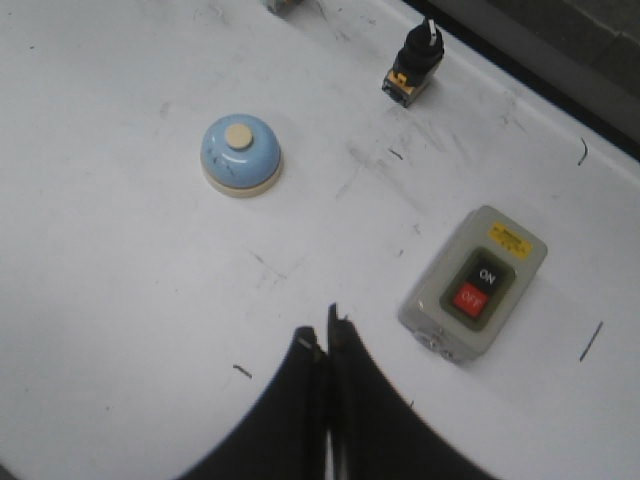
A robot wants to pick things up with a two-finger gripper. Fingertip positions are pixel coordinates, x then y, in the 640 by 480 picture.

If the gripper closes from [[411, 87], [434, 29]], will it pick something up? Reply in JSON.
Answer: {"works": true}

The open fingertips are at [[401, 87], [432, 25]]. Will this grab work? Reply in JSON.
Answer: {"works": true}

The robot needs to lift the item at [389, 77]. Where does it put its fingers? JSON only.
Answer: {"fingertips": [[384, 34], [448, 81]]}

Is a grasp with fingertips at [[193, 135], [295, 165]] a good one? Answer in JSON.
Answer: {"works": true}

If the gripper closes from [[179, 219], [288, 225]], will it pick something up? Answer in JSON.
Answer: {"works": false, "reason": "misses"}

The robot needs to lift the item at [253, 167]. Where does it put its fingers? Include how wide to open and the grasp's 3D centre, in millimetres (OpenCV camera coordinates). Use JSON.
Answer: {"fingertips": [[187, 163], [293, 156]], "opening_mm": 81, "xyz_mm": [-58, -53, 378]}

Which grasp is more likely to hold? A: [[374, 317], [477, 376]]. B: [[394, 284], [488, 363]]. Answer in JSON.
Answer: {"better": "B", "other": "slips"}

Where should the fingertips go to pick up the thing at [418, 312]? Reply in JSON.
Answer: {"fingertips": [[421, 251], [513, 319]]}

